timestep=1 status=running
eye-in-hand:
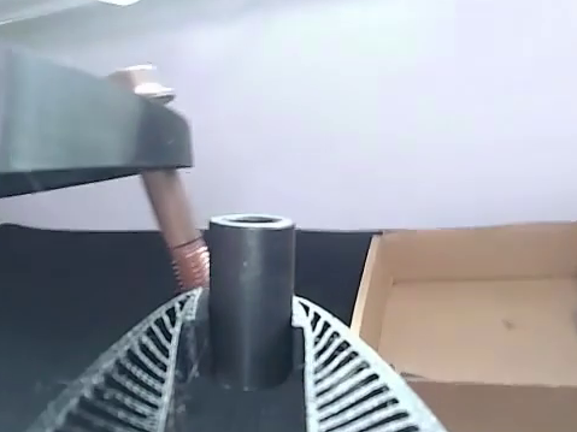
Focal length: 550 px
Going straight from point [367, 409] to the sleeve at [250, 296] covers 4 cm.
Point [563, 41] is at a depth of 39 cm.
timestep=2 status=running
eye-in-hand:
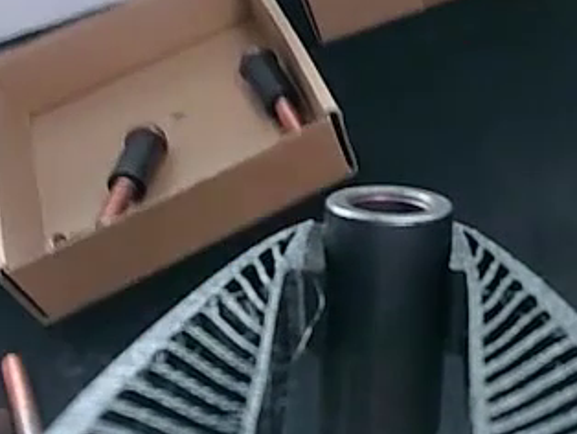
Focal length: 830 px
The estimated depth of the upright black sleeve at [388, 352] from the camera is 13 cm.
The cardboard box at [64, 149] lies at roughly 46 cm from the camera.
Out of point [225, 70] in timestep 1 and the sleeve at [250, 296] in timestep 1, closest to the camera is the sleeve at [250, 296] in timestep 1.
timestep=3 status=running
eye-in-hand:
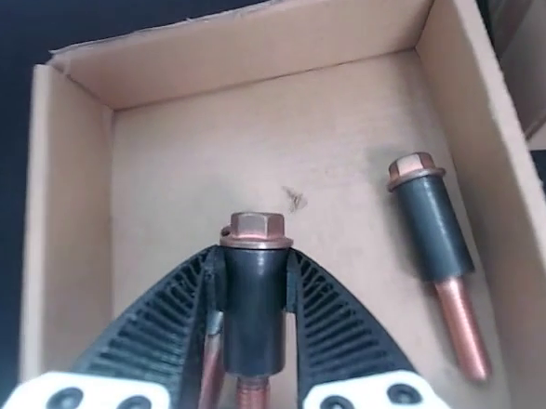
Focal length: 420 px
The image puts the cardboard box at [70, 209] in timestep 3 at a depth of 15 cm.
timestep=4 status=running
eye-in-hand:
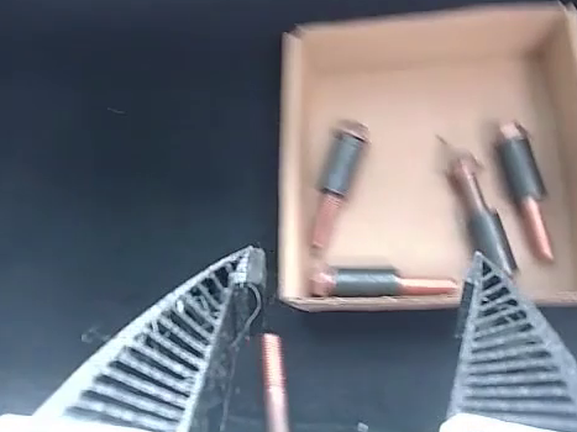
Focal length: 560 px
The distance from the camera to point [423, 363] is 30 cm.
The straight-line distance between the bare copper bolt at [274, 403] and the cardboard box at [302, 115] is 16 cm.
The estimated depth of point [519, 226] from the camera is 30 cm.
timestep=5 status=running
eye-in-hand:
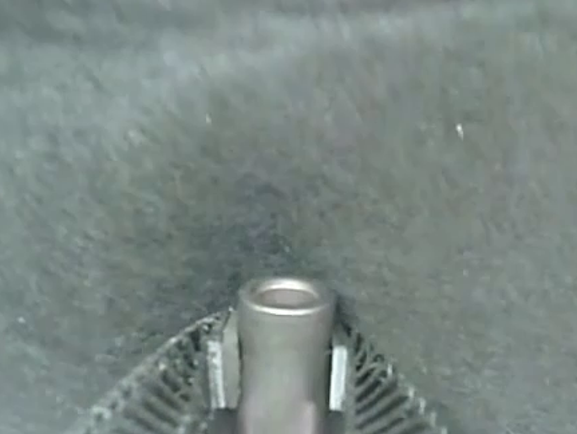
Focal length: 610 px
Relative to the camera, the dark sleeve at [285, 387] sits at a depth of 12 cm.
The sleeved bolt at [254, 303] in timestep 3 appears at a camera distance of 12 cm.
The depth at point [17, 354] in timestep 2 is 40 cm.
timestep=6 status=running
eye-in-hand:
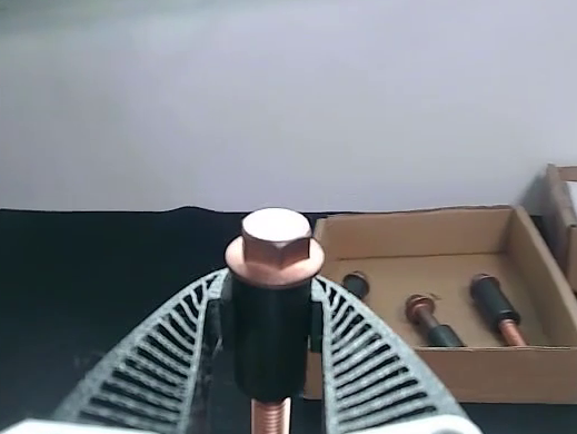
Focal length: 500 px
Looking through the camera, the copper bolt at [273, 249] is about 11 cm away.
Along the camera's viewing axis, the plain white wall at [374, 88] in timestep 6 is 44 cm out.
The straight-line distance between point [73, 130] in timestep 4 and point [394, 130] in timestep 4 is 21 cm.
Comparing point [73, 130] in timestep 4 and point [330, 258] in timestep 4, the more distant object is point [73, 130] in timestep 4.
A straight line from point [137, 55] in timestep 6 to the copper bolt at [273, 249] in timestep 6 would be 44 cm long.
